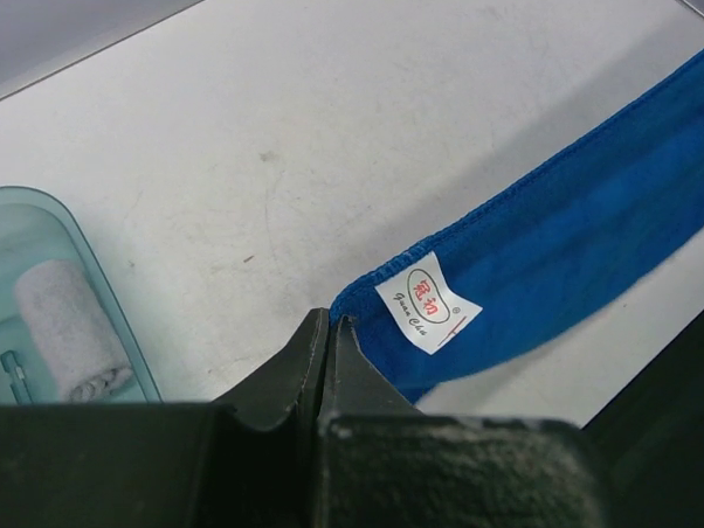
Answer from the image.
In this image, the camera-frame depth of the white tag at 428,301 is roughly 15 cm.
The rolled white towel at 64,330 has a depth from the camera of 40 cm.
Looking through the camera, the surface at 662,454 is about 44 cm away.
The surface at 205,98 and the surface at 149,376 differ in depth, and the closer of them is the surface at 149,376.
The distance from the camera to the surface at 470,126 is 56 cm.
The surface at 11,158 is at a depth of 52 cm.
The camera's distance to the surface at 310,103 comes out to 56 cm.
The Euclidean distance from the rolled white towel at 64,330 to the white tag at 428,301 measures 38 cm.
